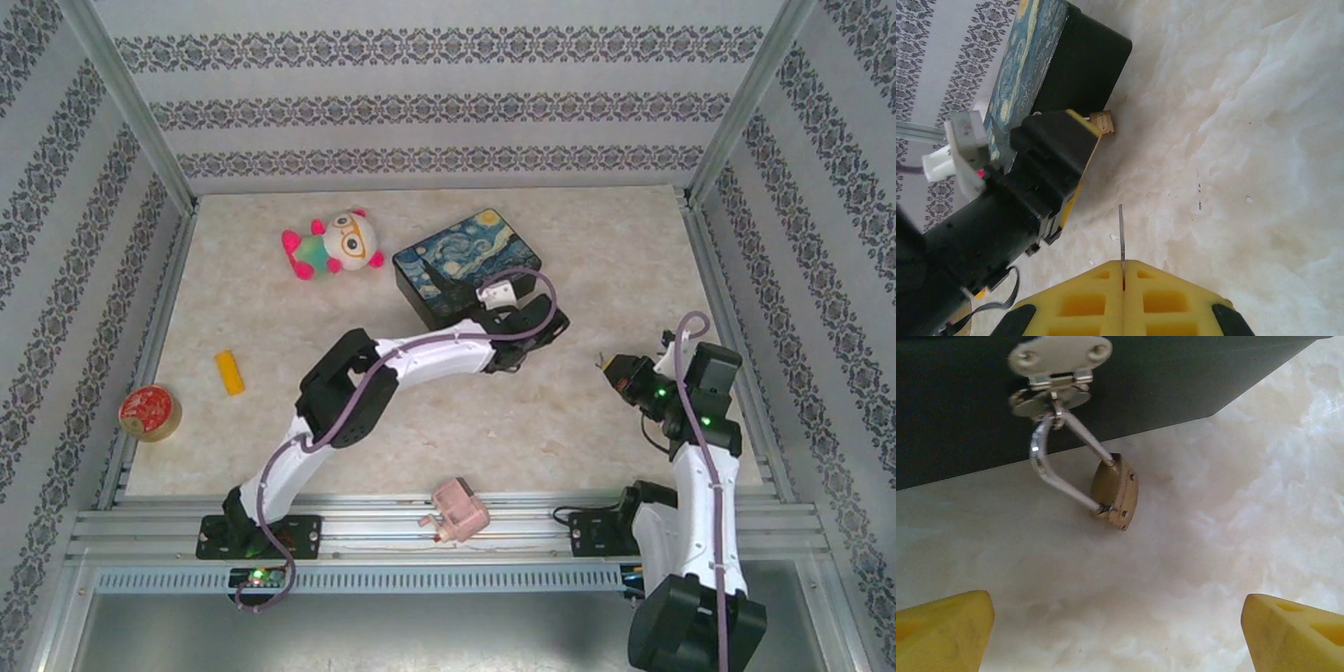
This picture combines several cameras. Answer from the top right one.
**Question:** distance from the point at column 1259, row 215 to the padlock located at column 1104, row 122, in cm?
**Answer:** 19.0 cm

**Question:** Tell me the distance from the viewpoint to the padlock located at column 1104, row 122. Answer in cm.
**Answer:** 31.3 cm

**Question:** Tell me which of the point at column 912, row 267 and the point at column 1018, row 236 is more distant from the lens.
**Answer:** the point at column 1018, row 236

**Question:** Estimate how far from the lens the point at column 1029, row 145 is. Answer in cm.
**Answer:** 19.2 cm

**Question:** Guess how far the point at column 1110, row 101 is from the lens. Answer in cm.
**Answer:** 33.5 cm

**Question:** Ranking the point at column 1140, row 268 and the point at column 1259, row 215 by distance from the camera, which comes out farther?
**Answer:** the point at column 1259, row 215

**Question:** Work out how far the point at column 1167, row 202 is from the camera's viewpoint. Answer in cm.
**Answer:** 24.8 cm

